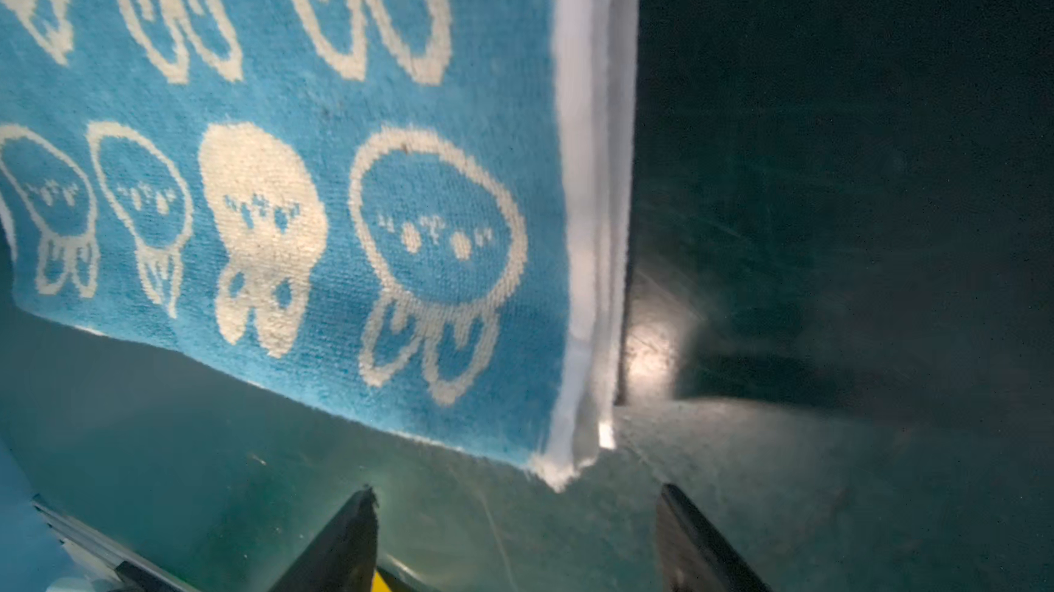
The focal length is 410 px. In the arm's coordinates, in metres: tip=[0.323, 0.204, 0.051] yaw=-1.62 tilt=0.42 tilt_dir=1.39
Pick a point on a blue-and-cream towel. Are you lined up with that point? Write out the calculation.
Blue-and-cream towel: pixel (298, 149)
Spot straight below the gripper: (550, 409)
Error right in the picture ~ -0.067 m
Error up in the picture ~ 0.072 m
Picture right, in the arm's axes = (cos(yaw), sin(yaw)) = (cos(-1.62), sin(-1.62)) = (-0.049, -0.999)
Picture up, in the arm's axes = (-sin(yaw), cos(yaw)) = (0.999, -0.049)
Move = error right * picture right + error up * picture up = -0.067 * (-0.049, -0.999) + 0.072 * (0.999, -0.049) = (0.075, 0.063) m
Target = tip + move = (0.323, 0.204) + (0.075, 0.063) = (0.398, 0.267) m
Distance to move = sqrt(0.075**2 + 0.063**2) = 0.098 m
Lined up (within 0.02 m)? 0.098 >= 0.02, so no
